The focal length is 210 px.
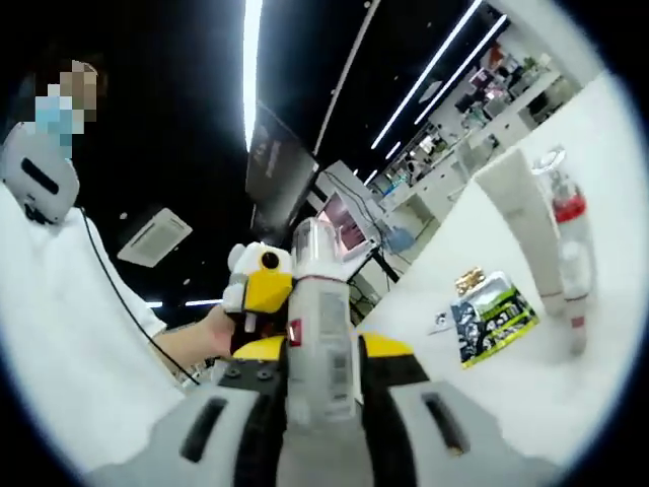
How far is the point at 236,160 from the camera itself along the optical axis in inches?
101.08

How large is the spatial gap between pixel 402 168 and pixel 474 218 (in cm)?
503.1

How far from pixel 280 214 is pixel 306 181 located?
0.348 metres

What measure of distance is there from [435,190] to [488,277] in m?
2.567

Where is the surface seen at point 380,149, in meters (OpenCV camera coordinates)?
(1.561, -2.476, 5.175)

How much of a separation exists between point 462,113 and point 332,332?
18.052 feet

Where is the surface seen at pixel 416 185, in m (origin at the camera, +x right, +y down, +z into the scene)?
(1.507, -0.914, 3.101)

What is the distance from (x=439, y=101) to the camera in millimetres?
3842

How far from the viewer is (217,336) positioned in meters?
0.229

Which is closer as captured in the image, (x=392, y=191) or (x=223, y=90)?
(x=223, y=90)

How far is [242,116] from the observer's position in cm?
198.2

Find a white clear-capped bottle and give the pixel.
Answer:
(318, 325)

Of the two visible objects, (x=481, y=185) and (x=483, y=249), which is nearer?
(x=481, y=185)

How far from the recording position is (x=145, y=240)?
6.399 ft

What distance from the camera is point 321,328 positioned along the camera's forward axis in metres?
0.102

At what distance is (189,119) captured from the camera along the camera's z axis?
1506mm

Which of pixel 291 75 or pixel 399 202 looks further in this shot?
pixel 399 202

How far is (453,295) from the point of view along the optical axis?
0.345 m
